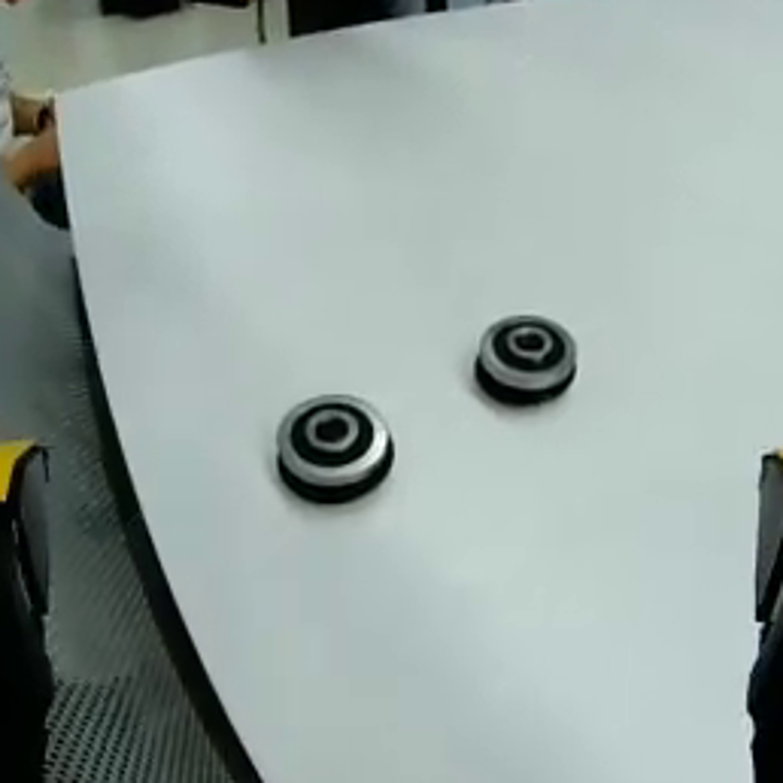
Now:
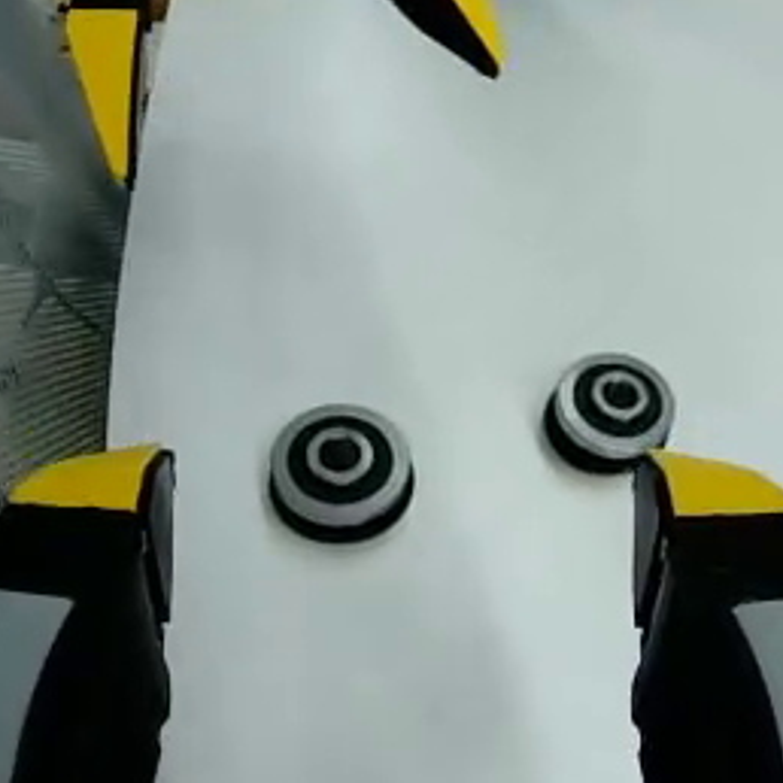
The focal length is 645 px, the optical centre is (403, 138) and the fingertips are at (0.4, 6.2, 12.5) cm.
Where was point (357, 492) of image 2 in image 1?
[350, 455]
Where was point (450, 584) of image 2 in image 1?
[439, 511]
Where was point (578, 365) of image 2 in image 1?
[492, 329]
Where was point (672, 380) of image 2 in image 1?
[568, 326]
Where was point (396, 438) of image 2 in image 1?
[372, 412]
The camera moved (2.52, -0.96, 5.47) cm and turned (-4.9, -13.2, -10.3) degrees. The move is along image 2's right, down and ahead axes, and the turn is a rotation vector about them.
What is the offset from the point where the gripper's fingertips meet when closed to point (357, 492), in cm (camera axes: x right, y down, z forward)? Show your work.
Match in image 1: (350, 455)
Lens distortion: too large to triangulate
Depth by eye ≈ 16.6 cm
Right of the camera ≈ -1.3 cm
Down from the camera ≈ 10.2 cm
From the fingertips = (right, down, depth) − fingertips = (-1.3, 10.2, 16.6) − (0.4, 6.2, 12.5) = (-1.7, 4.0, 4.1) cm
Between the fingers? no
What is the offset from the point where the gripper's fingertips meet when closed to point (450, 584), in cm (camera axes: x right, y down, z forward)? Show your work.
Match in image 1: (439, 511)
Lens distortion: too large to triangulate
Depth by eye ≈ 15.7 cm
Right of the camera ≈ 1.4 cm
Down from the camera ≈ 13.2 cm
From the fingertips = (right, down, depth) − fingertips = (1.4, 13.2, 15.7) − (0.4, 6.2, 12.5) = (1.0, 7.0, 3.2) cm
Between the fingers? no
